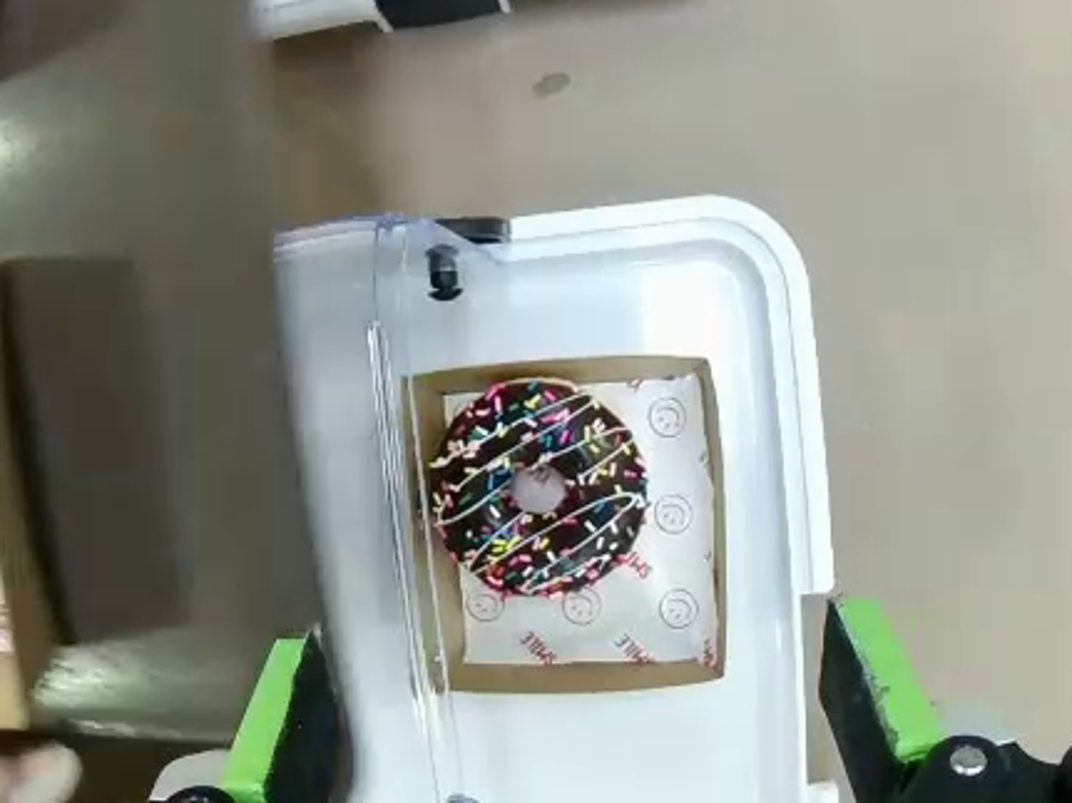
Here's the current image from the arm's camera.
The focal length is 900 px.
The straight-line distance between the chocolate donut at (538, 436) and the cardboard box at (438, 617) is 9.5 cm.
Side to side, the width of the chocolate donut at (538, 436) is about 9.3 cm.
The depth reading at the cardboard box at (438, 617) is 38.7 cm.
